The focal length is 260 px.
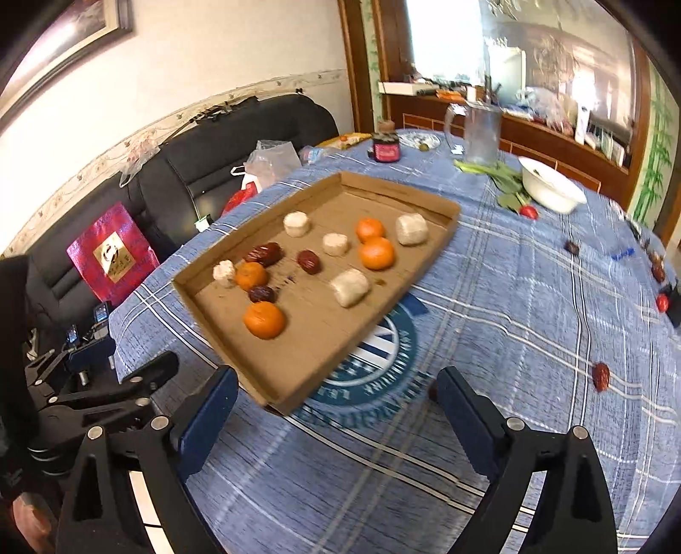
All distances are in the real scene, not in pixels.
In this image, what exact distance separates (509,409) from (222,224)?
0.429 m

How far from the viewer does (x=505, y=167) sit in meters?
0.416

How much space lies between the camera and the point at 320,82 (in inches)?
48.93

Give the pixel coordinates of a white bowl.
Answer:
[551,190]

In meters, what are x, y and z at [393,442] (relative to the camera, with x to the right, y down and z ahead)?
(0.040, 0.105, 0.160)

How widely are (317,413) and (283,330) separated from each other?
0.085 meters

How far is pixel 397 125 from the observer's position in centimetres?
114.7

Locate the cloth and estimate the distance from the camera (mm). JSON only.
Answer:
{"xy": [511, 298], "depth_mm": 230}

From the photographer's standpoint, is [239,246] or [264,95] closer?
[239,246]

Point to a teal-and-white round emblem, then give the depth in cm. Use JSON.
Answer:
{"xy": [375, 362], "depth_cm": 20.8}

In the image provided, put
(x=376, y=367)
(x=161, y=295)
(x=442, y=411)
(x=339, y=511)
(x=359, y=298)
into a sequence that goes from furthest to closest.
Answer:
(x=161, y=295)
(x=359, y=298)
(x=376, y=367)
(x=442, y=411)
(x=339, y=511)

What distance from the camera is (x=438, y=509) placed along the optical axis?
120 millimetres

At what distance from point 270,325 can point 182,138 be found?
45.12 inches

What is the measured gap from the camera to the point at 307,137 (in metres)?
1.176

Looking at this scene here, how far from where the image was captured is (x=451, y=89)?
0.868 m

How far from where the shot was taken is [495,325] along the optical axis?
21.4 centimetres

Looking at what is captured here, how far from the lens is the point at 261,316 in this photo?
0.220 meters

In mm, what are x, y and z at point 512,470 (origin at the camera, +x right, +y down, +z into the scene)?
(47, 47, 45)

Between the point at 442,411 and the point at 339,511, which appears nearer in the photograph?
the point at 339,511

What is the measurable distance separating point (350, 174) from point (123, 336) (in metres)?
0.392
